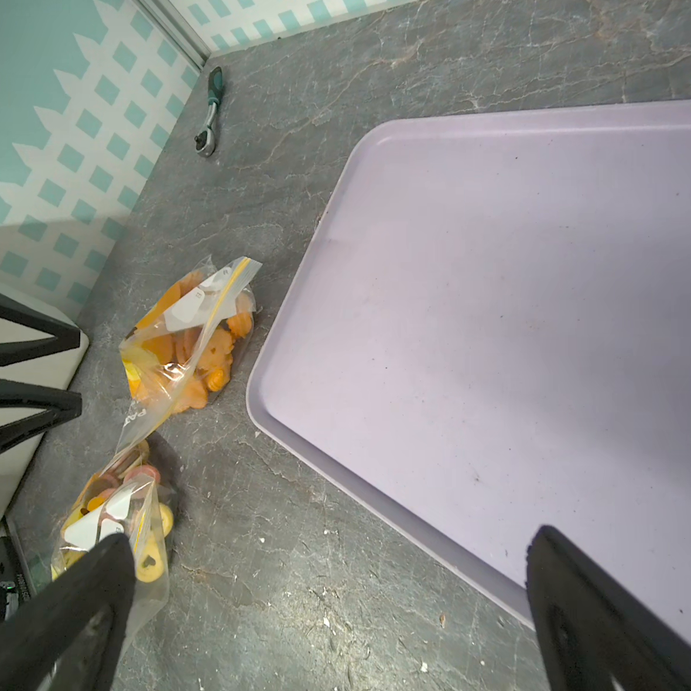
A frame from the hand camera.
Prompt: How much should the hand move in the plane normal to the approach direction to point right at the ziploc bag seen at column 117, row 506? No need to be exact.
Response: 6 inches to the left and 5 inches down

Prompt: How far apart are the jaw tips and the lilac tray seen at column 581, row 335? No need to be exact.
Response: approx. 8 inches

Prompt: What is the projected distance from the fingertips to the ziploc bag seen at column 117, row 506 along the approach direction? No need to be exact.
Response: approx. 5 inches

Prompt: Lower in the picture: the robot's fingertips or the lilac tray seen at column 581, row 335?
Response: the robot's fingertips

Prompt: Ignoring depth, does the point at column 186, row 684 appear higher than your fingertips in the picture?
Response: no

